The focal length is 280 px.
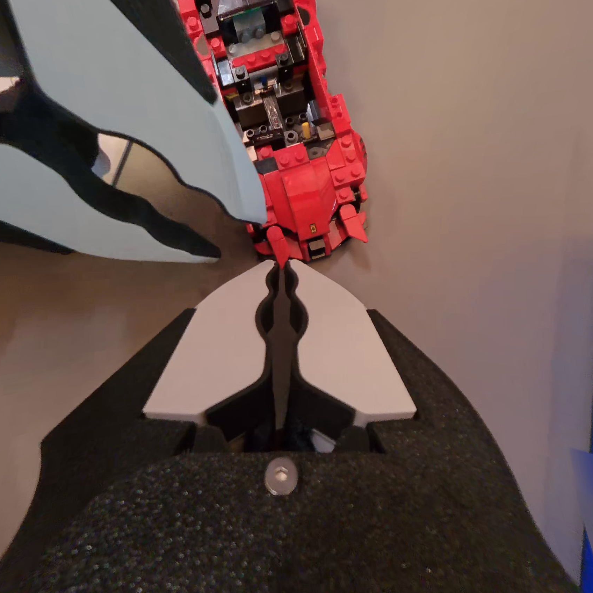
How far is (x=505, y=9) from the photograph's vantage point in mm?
160

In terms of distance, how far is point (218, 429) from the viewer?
6.7 centimetres

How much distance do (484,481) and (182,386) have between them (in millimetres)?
66

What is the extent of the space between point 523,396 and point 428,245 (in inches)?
3.78

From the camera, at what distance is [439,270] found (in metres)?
0.161

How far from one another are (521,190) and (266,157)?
14.4cm

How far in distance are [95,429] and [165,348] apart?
2.4 centimetres

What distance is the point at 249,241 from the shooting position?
0.161 meters

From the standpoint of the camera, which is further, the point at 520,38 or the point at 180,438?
the point at 520,38

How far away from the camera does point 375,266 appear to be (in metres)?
0.161

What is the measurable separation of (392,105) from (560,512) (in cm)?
24.0

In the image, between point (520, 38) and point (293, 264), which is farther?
point (520, 38)

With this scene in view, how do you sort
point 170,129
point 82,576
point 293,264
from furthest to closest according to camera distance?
1. point 293,264
2. point 170,129
3. point 82,576

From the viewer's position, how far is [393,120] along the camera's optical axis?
16.1 centimetres

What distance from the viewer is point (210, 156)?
86mm

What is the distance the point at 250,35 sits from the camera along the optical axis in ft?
0.472

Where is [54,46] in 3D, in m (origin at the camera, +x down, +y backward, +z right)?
(-0.054, -0.056, -0.053)

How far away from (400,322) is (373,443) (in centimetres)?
10.8

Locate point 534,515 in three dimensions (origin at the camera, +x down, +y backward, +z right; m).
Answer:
(0.114, -0.160, 0.125)

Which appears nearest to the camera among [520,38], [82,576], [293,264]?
[82,576]

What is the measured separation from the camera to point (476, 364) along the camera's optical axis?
16.1 cm

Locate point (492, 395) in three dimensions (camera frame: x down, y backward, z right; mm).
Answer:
(53, -161, 106)

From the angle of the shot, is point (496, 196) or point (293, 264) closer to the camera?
point (293, 264)
